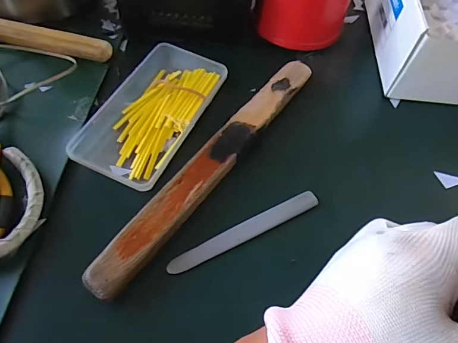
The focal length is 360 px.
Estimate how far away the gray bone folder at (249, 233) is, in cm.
28.9
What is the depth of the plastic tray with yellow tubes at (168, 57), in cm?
33.2
